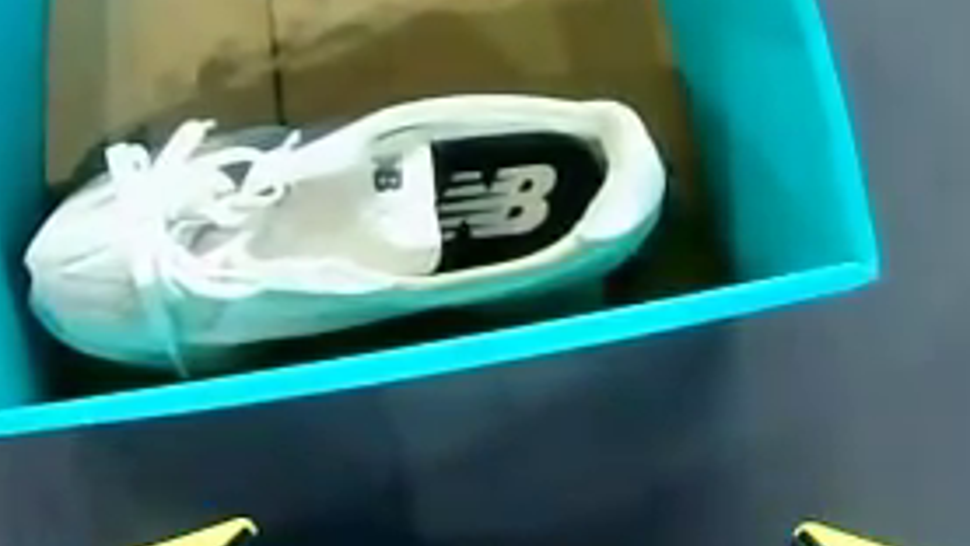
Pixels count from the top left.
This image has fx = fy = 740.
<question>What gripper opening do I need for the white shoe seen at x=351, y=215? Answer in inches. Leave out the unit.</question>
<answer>3</answer>
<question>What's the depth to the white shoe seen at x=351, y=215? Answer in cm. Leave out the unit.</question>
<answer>26</answer>
